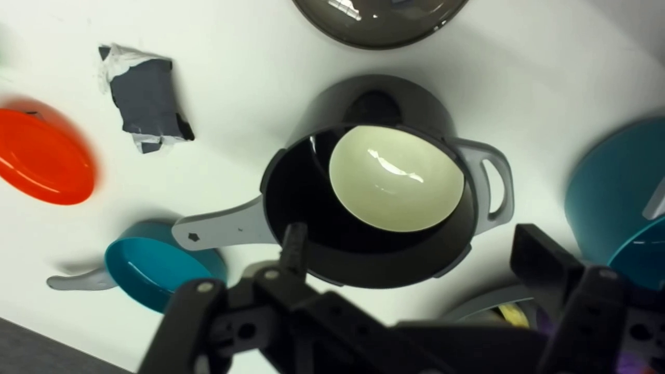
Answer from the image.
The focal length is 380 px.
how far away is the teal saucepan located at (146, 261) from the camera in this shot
38.5 centimeters
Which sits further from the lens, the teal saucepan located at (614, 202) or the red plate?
the red plate
